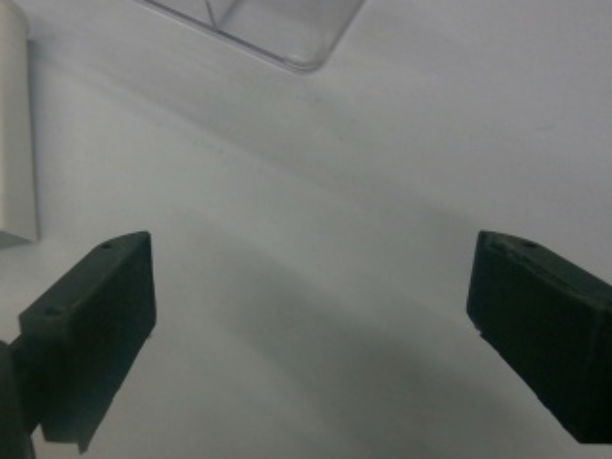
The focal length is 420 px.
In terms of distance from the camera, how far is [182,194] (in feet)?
0.47

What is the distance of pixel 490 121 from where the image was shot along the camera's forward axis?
145mm

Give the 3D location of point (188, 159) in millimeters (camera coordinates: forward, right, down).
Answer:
(146, -42, -25)

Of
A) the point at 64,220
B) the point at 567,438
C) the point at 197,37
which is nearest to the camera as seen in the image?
the point at 567,438

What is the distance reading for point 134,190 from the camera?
0.14 metres

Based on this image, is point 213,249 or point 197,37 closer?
point 213,249

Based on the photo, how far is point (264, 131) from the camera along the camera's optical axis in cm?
14.8

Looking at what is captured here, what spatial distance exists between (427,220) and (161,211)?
8.9 cm

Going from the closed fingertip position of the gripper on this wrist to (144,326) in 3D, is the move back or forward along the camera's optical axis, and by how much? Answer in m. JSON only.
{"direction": "back", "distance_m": 0.025}

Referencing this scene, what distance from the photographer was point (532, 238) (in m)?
0.13

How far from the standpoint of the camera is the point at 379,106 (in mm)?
149

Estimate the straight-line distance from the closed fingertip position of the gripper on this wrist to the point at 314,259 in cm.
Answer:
2.2

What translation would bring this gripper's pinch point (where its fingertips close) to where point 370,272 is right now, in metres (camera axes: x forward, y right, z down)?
(0.020, 0.020, 0.007)

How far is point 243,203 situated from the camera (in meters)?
0.14

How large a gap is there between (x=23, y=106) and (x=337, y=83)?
114 mm

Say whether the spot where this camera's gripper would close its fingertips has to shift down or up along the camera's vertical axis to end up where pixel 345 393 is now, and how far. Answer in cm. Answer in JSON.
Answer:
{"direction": "down", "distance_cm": 4.1}

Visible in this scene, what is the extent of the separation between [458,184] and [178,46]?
11.7 cm

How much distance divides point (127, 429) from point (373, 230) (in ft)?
0.32

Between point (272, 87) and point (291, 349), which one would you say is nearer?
point (291, 349)

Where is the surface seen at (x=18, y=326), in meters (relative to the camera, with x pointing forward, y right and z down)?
(0.130, -0.095, 0.032)

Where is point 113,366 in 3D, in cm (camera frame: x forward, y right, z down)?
(7.5, -3.6, 2.6)

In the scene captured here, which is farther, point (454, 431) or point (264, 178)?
point (264, 178)

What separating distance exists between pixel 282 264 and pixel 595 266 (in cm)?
9.4

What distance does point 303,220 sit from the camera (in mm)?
138

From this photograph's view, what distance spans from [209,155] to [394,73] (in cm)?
7.3

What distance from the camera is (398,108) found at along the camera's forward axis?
5.84 inches

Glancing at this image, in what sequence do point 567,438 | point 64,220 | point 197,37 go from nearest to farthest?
1. point 567,438
2. point 64,220
3. point 197,37
